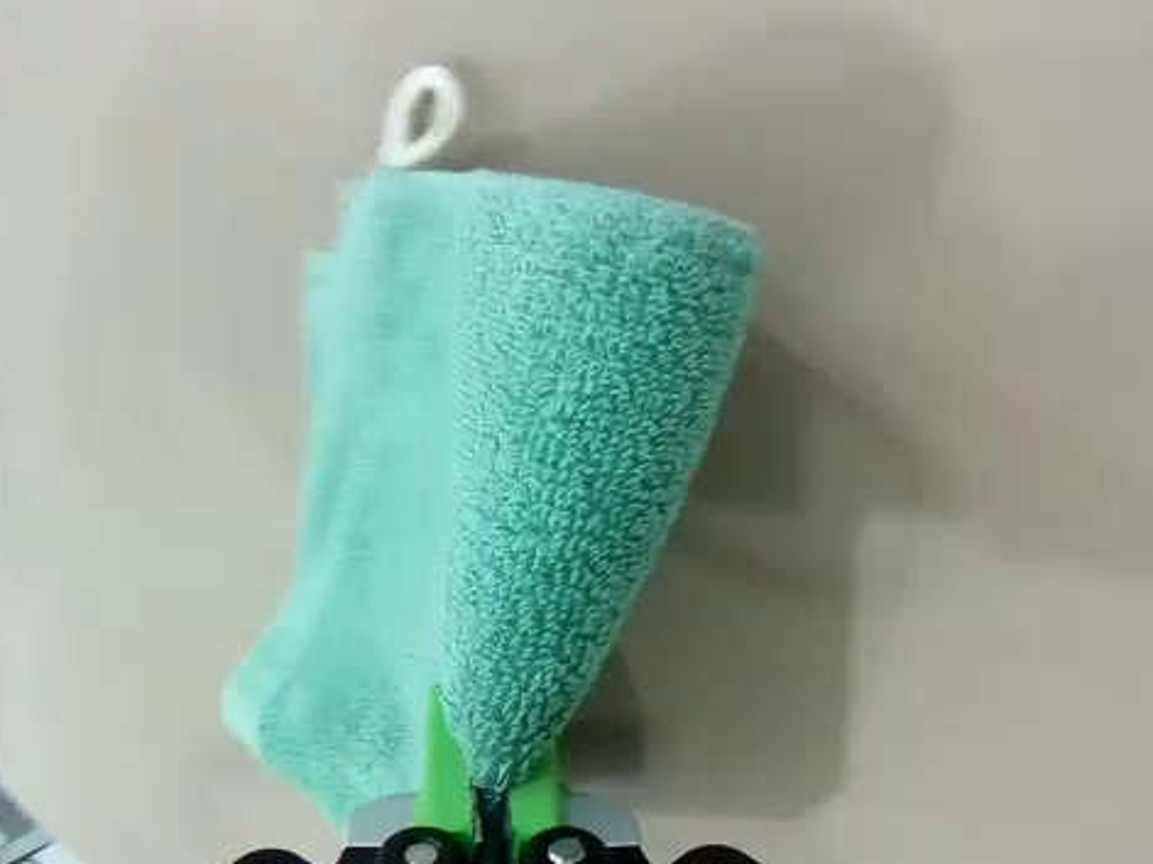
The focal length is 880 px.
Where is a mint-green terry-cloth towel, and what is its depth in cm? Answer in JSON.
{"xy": [522, 336], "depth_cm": 11.3}
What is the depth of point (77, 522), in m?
0.405
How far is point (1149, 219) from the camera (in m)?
0.131
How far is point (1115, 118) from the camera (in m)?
0.130
